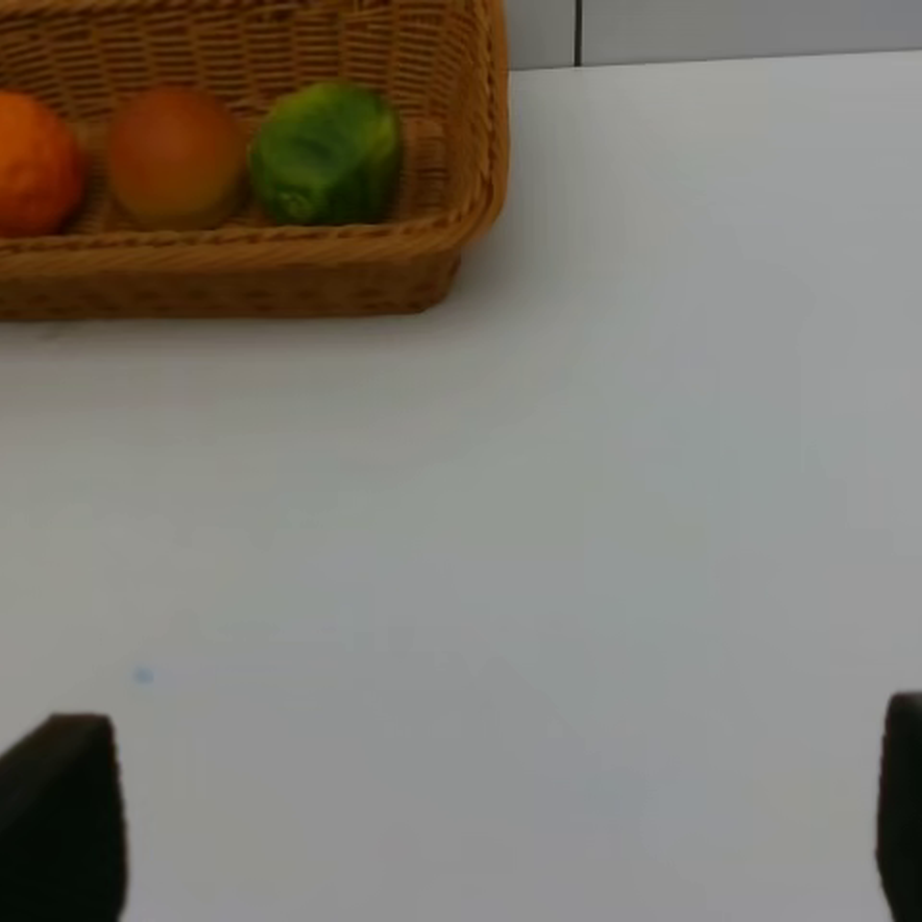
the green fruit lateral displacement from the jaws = left by 5.8 cm
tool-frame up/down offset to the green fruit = up by 1.2 cm
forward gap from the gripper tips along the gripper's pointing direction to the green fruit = 40.7 cm
